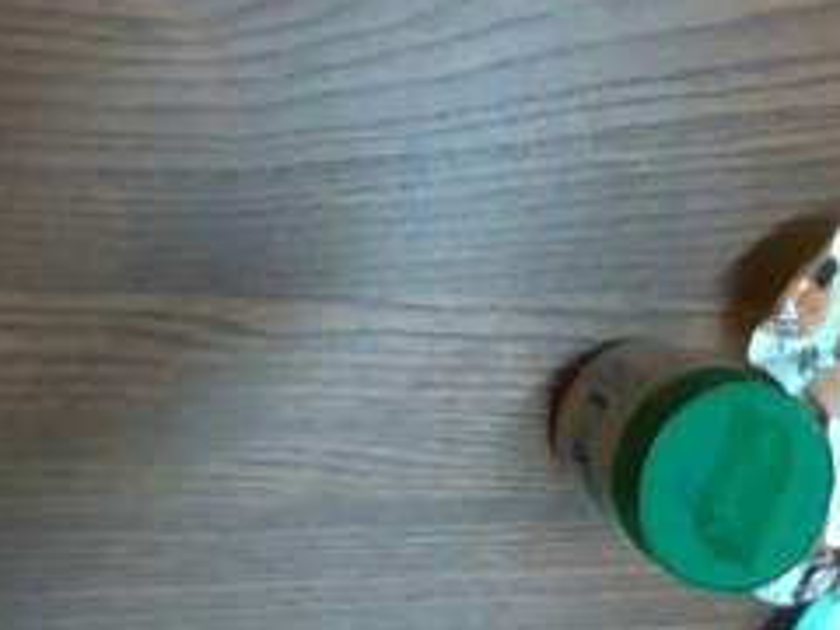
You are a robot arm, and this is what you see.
The dark green lid near (729, 460) is roughly seven centimetres across.
